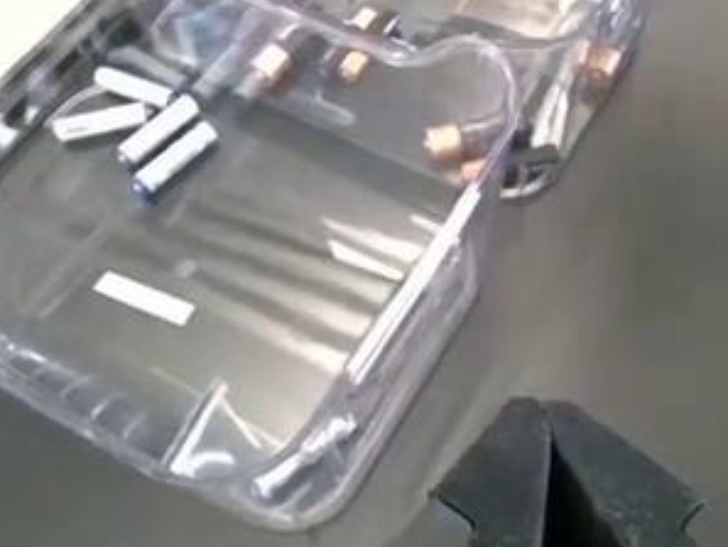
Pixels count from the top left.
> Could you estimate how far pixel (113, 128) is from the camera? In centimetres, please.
40.0cm.
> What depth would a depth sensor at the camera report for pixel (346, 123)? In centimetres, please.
39.2cm.
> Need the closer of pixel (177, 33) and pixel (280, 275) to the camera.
Pixel (280, 275).
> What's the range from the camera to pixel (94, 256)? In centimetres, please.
37.2cm.
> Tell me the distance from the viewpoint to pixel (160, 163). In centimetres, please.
38.2cm.
